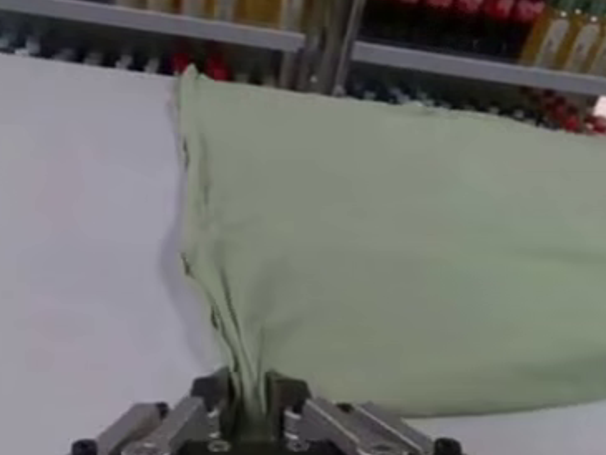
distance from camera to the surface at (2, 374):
19.5 centimeters.
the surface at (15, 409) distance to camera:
18.5 centimeters.
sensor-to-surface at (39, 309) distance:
22.7 centimeters.
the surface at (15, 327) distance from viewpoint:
21.6 centimeters.
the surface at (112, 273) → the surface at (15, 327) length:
5.6 centimeters.
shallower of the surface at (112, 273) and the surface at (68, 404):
The surface at (68, 404).
